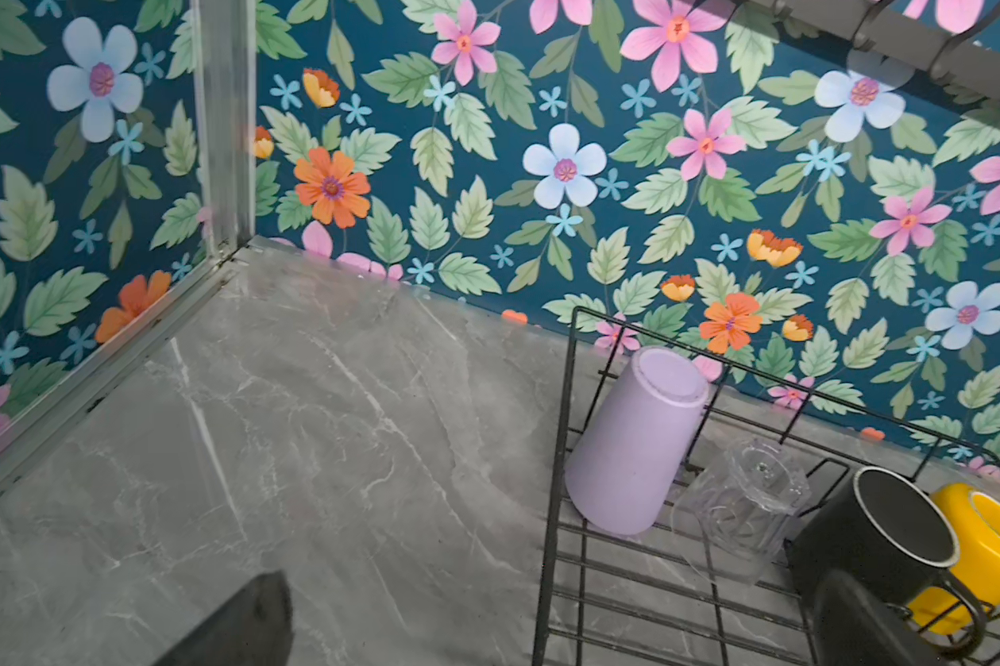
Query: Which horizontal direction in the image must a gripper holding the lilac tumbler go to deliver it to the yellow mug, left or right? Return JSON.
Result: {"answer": "right"}
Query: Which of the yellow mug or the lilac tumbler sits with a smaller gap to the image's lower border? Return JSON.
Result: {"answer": "the yellow mug"}
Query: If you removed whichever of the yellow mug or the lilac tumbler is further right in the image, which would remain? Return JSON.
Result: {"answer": "the lilac tumbler"}
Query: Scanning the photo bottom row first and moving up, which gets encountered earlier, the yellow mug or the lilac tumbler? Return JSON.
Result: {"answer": "the yellow mug"}
